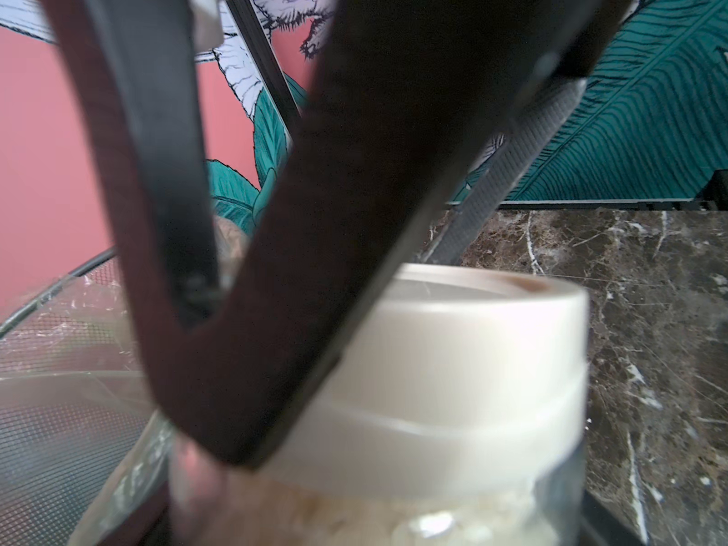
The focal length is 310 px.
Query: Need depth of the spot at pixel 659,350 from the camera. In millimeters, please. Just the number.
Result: 328
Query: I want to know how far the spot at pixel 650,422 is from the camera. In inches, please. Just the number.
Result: 11.5
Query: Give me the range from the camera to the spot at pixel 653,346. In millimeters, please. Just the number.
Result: 332
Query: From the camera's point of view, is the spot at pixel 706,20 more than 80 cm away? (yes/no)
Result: no
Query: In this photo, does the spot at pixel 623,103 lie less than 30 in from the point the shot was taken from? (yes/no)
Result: yes
